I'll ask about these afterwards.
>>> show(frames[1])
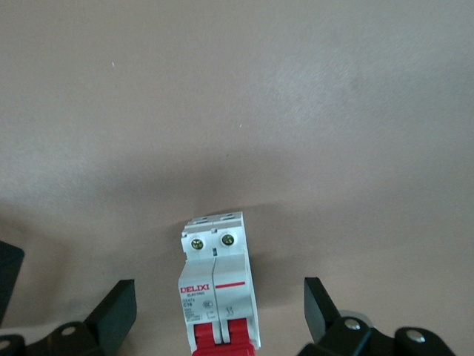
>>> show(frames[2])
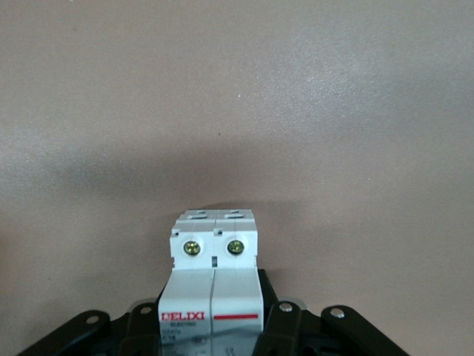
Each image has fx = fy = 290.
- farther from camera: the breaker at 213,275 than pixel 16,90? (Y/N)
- N.
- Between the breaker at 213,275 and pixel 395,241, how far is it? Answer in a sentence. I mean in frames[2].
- The direct distance between pixel 395,241 and the breaker at 213,275 works out to 11.1 cm.
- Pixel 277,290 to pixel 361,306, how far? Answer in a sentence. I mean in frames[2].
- The segment joining pixel 277,290 and pixel 361,306 has a length of 5.2 cm.
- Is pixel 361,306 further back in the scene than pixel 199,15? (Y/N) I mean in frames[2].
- Y.
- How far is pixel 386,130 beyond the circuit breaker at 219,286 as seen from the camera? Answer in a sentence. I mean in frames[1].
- Compared with the circuit breaker at 219,286, pixel 386,130 is farther from the lens by 4.9 cm.
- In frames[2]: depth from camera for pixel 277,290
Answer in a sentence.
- From where the picture was taken, pixel 277,290 is about 16.8 cm away.
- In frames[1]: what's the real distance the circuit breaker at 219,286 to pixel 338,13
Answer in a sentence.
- In the real scene, the circuit breaker at 219,286 and pixel 338,13 are separated by 18.4 cm, point to point.
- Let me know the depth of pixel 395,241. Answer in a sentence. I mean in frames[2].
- In camera coordinates, pixel 395,241 has a depth of 16.4 cm.
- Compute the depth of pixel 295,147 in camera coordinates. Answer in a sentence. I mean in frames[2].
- Pixel 295,147 is at a depth of 15.5 cm.
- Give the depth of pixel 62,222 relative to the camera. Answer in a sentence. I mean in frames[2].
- Measured from the camera, pixel 62,222 is 16.0 cm away.
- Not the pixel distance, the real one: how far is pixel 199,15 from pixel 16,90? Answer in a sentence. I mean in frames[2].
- The 3D distance between pixel 199,15 and pixel 16,90 comes to 10.3 cm.
